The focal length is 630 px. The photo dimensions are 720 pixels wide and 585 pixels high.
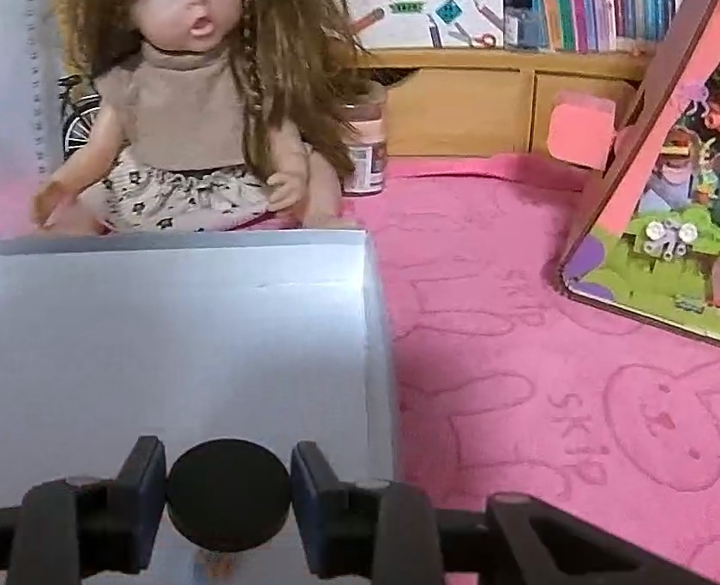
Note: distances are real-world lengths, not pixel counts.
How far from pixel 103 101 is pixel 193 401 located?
9.16 inches

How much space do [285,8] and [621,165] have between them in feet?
0.71

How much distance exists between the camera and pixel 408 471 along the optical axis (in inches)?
9.92

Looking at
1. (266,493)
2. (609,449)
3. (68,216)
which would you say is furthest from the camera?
(68,216)

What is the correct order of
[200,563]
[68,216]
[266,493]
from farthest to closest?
[68,216], [200,563], [266,493]

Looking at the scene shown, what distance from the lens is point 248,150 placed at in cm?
38.7

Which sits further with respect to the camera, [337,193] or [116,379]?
[337,193]

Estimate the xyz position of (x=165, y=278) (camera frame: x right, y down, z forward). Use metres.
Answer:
(-0.106, -0.008, 0.340)

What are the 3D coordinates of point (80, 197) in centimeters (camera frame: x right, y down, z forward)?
(-18.4, -6.4, 39.3)

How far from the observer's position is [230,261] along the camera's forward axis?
0.34 meters

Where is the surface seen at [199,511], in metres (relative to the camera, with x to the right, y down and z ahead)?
(-0.035, 0.049, 0.134)

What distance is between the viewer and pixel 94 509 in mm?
90

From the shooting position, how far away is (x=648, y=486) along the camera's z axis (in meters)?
0.24

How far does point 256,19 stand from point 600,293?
255 millimetres

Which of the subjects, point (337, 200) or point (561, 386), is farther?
point (337, 200)

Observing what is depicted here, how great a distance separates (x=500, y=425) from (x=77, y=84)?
13.37 inches

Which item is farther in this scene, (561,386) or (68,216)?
(68,216)

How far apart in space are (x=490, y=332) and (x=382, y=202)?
149 mm

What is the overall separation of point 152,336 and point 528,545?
0.869 feet

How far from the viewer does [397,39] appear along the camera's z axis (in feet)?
1.45

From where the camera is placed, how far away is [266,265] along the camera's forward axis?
0.34 m

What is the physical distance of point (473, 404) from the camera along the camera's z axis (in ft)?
0.93

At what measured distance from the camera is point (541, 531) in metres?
0.09
